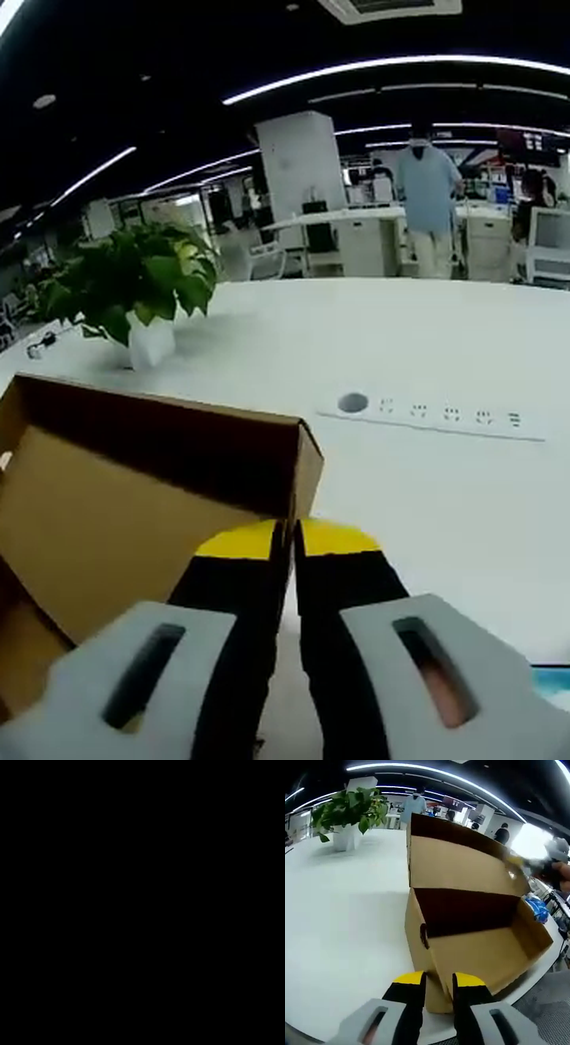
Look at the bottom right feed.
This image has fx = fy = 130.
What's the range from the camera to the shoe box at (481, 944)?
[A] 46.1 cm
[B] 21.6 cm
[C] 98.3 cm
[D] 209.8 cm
B
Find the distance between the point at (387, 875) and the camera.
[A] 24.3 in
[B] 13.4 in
B
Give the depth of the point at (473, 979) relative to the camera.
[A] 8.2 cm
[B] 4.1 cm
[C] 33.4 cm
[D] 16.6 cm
A
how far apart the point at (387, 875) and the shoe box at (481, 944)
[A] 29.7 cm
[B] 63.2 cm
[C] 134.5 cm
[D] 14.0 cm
A
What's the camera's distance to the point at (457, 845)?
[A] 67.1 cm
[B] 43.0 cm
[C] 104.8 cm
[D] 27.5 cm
D
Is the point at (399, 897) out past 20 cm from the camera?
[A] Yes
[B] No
A
